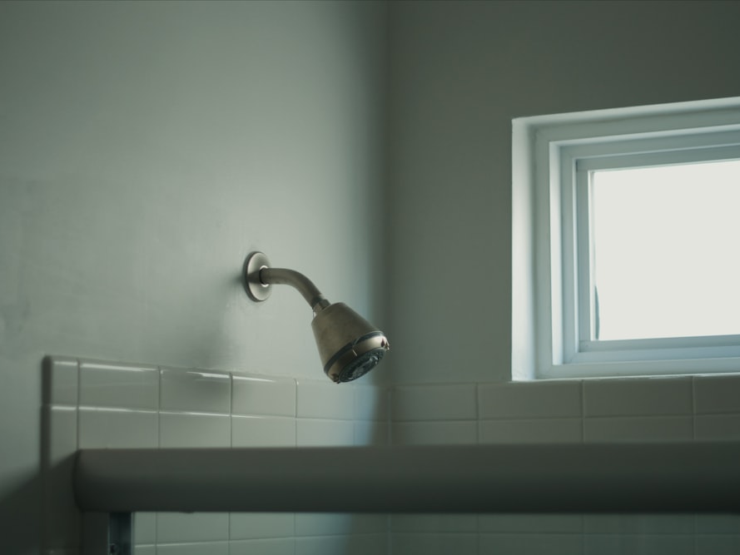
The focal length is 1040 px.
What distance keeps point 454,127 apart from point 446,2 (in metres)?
0.32

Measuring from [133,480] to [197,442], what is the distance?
34 cm

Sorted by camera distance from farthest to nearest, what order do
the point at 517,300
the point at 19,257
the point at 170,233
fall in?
the point at 517,300 > the point at 170,233 > the point at 19,257

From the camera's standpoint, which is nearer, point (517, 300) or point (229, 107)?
point (229, 107)

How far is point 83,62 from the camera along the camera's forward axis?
1480 mm

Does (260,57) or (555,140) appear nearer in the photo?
(260,57)

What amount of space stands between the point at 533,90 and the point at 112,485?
1414 millimetres

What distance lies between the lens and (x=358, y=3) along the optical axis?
94.4 inches

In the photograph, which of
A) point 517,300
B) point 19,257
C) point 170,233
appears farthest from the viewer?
point 517,300

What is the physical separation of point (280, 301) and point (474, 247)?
0.59 meters

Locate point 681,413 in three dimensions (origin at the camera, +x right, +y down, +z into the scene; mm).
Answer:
(644, 283, 2135)

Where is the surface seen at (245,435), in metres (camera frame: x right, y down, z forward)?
(-0.22, 0.28, 1.82)

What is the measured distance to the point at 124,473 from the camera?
4.45 feet

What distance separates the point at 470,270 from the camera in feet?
7.78

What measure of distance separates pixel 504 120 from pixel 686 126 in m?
0.41

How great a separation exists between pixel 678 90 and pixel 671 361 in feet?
1.94

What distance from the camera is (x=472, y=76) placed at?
244 centimetres

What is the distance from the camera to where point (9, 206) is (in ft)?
4.34

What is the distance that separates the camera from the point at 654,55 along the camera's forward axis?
227 cm

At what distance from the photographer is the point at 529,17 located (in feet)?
7.87

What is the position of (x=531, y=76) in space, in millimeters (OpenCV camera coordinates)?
(371, -461, 2373)

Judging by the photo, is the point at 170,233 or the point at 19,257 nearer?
the point at 19,257

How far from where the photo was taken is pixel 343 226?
225cm
